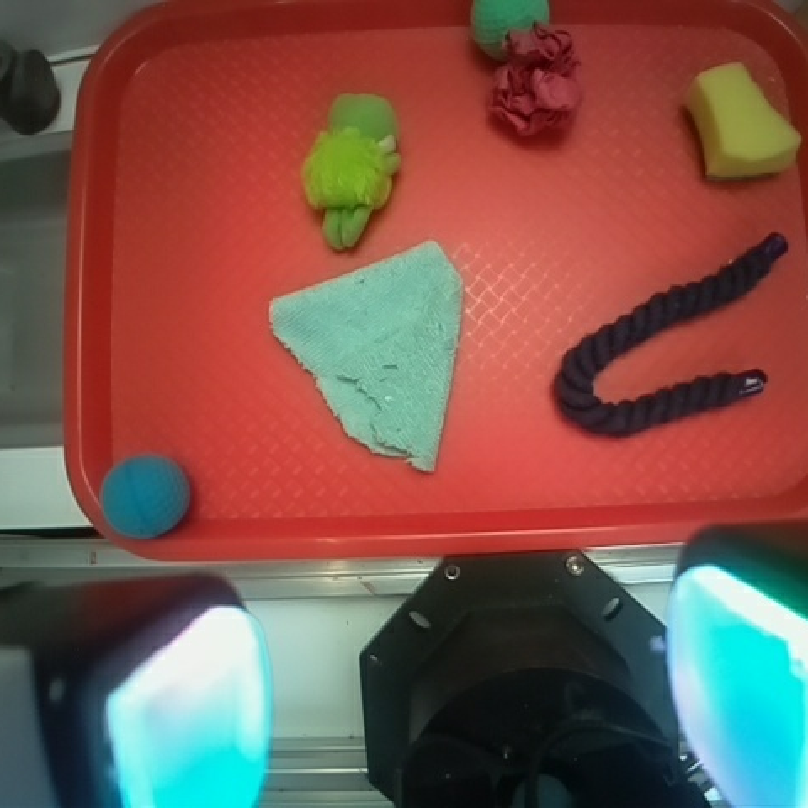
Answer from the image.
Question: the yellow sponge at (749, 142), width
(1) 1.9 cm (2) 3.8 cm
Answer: 2

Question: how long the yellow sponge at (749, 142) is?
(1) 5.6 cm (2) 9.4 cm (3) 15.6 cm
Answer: 1

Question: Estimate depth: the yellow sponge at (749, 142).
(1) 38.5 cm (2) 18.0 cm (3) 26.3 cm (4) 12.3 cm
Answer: 3

